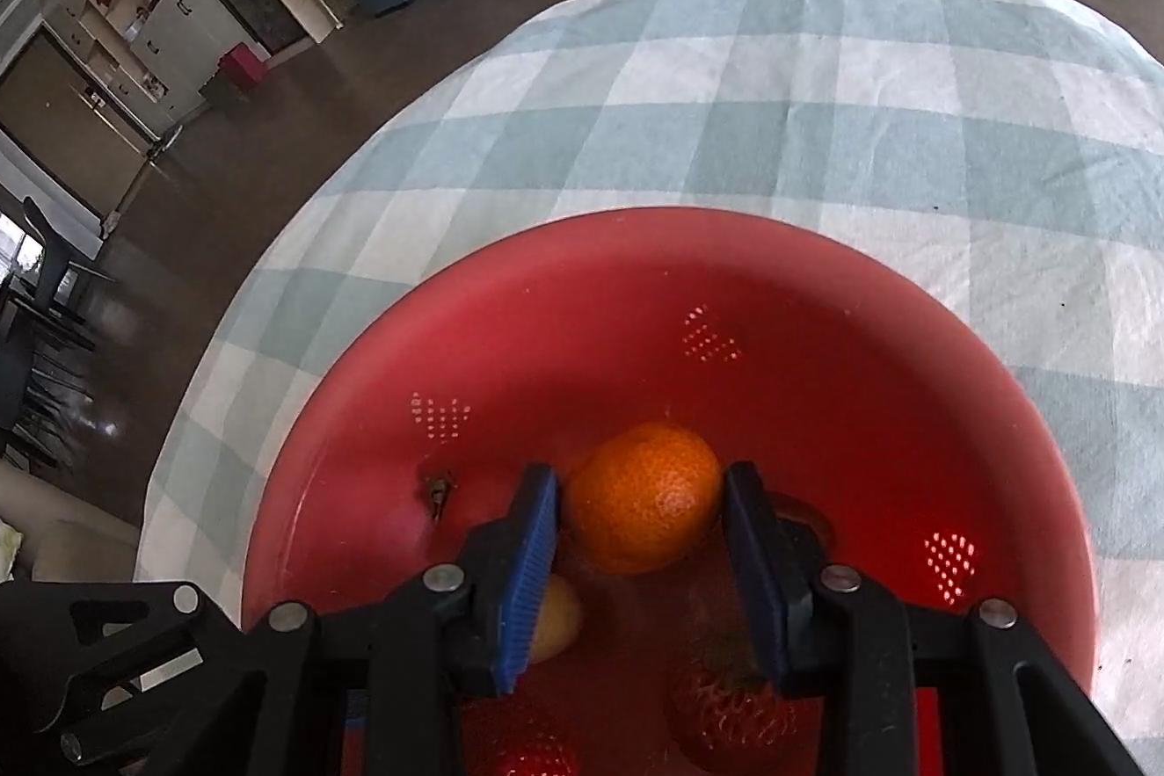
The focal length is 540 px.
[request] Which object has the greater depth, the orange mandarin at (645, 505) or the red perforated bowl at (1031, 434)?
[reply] the orange mandarin
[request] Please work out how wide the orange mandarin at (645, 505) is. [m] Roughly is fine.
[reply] ~0.04 m
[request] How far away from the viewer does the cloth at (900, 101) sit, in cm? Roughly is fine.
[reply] ~19 cm
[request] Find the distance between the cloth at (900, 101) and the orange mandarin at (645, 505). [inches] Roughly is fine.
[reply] ~7 in
